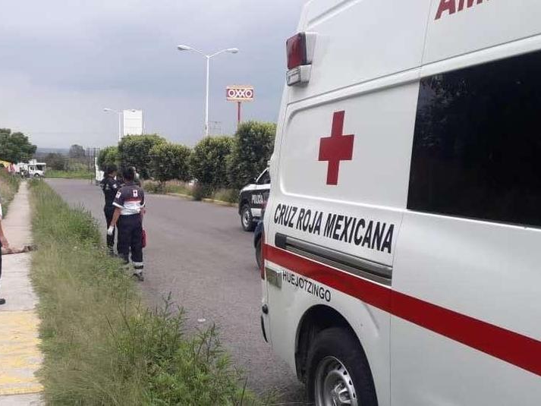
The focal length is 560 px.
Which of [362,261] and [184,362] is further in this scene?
[184,362]

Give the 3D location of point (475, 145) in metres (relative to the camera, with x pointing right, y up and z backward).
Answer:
(0.83, 0.23, -2.31)

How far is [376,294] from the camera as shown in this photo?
2717mm

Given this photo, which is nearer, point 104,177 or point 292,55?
point 292,55

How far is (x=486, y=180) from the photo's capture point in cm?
223

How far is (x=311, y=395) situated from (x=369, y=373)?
70 cm

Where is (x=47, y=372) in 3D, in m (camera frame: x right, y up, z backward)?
(-1.69, -1.29, -4.25)

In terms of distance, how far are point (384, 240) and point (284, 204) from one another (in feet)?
4.31

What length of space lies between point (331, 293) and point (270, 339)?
110cm

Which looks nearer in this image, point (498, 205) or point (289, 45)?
point (498, 205)

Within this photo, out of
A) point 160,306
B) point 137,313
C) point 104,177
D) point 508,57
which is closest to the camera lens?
point 508,57

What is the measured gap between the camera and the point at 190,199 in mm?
30265

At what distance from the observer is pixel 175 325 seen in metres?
4.24

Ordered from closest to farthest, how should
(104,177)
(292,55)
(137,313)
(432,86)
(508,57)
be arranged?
(508,57) < (432,86) < (292,55) < (137,313) < (104,177)

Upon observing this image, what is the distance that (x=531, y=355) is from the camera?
74.2 inches

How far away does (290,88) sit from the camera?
408 cm

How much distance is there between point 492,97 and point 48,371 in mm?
3663

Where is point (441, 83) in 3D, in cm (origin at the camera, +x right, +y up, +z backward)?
(75, 53, -248)

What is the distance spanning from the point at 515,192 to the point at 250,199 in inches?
516

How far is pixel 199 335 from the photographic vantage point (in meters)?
4.08

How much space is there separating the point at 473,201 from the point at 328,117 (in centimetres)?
135

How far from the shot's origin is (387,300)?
103 inches

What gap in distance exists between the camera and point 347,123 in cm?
321
